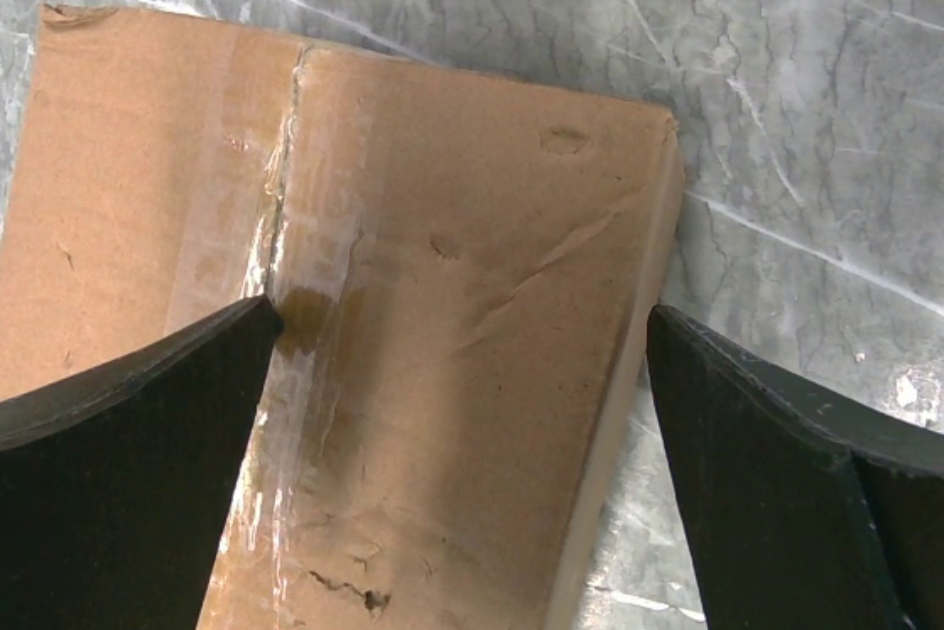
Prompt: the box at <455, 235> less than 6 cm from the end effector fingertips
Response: yes

